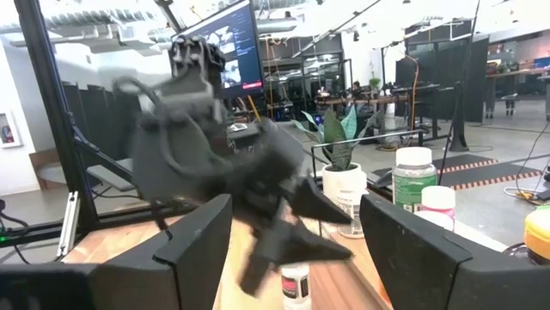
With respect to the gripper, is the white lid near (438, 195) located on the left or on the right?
It's right for the white lid near (438, 195).
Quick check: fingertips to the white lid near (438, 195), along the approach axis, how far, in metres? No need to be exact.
Close to 0.21 m.
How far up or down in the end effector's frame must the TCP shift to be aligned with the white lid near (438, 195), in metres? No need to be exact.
The gripper's vertical error to the white lid near (438, 195), expressed in its own frame, is 0.11 m down.
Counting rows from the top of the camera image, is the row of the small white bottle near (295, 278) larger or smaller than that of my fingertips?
The row number is larger for the small white bottle near (295, 278).
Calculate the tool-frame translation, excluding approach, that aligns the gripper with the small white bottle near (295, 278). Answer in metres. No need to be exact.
Move the gripper 0.01 m right and 0.19 m down.
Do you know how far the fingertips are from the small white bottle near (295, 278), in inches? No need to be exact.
approx 10 in
